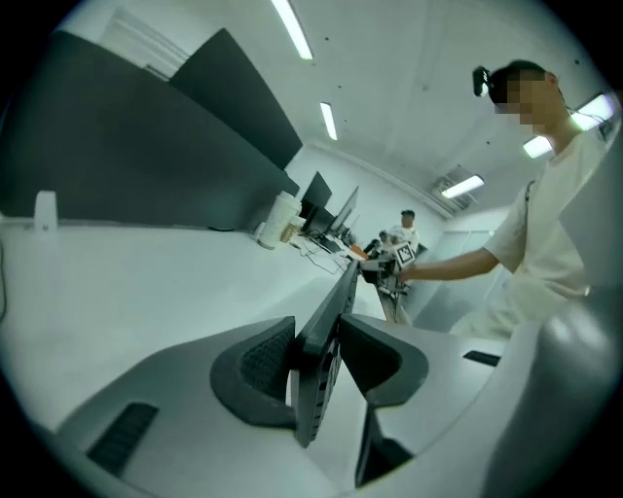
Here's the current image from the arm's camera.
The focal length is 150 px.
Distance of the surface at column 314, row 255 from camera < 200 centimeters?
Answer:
yes
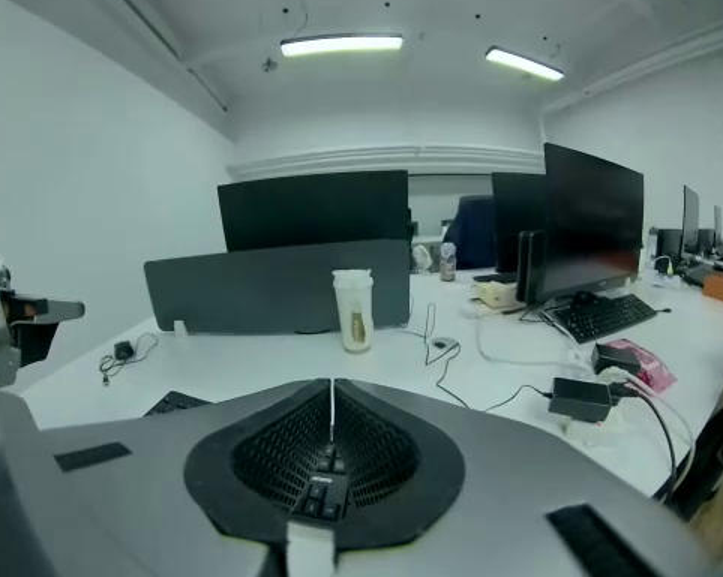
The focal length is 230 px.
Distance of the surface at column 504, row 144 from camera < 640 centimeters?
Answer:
yes
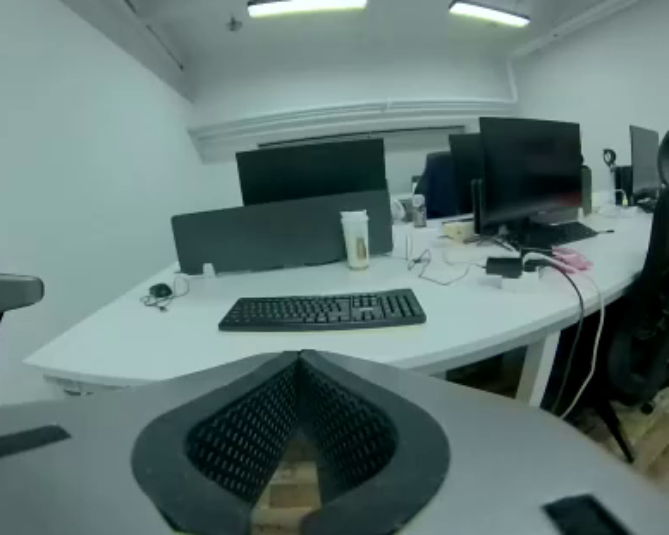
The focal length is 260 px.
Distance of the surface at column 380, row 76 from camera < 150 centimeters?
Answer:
no
